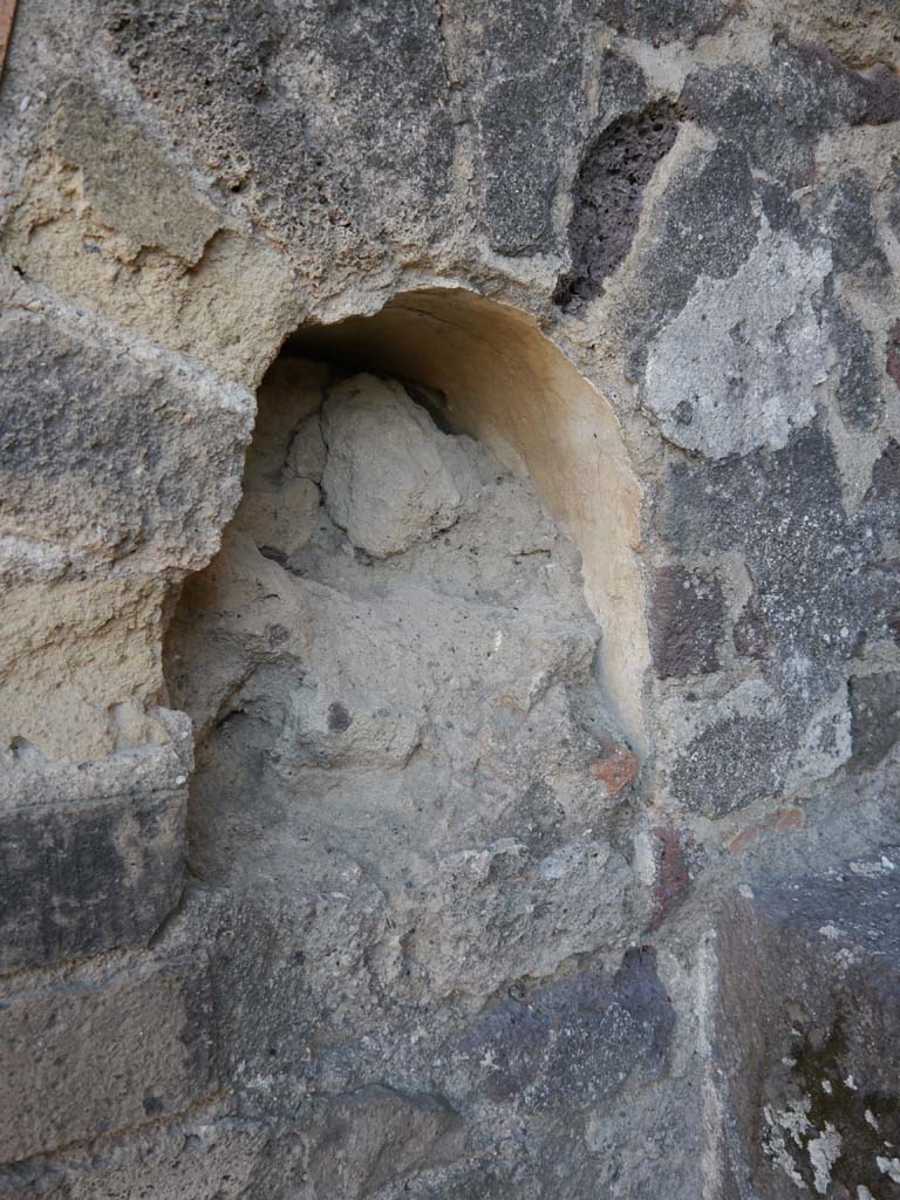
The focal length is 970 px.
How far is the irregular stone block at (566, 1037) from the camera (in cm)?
92.5
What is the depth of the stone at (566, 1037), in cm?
92.5
